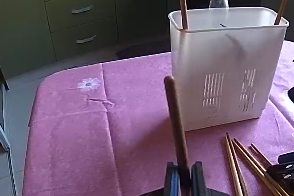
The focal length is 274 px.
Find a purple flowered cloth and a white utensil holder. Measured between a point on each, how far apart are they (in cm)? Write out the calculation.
Purple flowered cloth: pixel (96, 124), depth ≈ 39.8 cm
White utensil holder: pixel (225, 75), depth ≈ 33.9 cm
Gap across the image ≈ 19.5 cm
Depth gap = 39.8 - 33.9 = 5.9 cm
Total distance = √(gap across the image² + depth gap²) = √(19.5² + 5.9²) = 20.4 cm
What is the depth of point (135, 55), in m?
1.920
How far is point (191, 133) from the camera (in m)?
0.388
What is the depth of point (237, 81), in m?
0.350
